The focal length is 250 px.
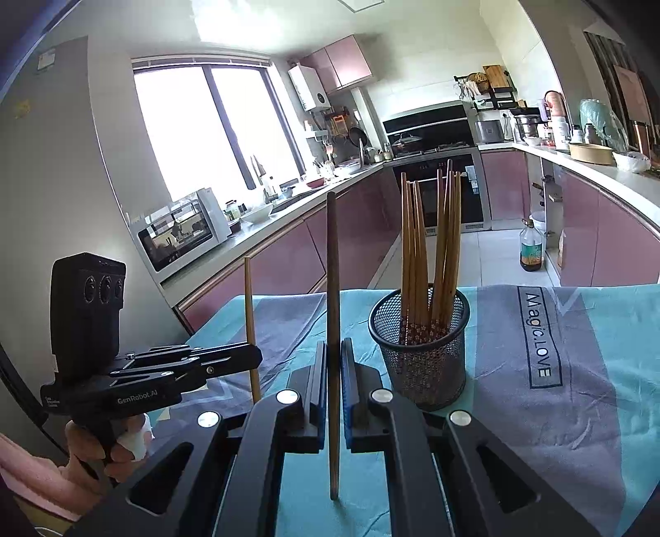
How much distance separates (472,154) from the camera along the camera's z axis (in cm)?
167.3

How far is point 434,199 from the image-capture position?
6.848ft

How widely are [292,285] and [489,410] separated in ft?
3.11

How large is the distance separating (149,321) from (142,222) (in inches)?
17.00

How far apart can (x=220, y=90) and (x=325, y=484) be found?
90.03 inches

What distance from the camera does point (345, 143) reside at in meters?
2.43

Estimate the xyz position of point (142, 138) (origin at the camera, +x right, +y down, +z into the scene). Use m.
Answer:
(-1.008, -0.788, 0.888)

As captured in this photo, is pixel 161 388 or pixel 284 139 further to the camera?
pixel 284 139

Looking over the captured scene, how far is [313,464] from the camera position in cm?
19.9

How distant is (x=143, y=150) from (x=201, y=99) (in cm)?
73.6

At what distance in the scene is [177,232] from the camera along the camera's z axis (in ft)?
2.63

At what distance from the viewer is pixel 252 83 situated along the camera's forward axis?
168.7 centimetres

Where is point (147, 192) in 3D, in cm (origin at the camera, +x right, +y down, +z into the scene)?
(-93.2, -47.6, 97.2)

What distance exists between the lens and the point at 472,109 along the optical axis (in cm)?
176.4

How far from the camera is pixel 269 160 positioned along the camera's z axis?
6.400ft

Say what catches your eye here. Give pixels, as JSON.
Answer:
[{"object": "darker chopstick", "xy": [332, 264]}]

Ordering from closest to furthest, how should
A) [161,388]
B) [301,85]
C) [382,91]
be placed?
[161,388], [301,85], [382,91]

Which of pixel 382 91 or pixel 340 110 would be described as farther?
pixel 340 110
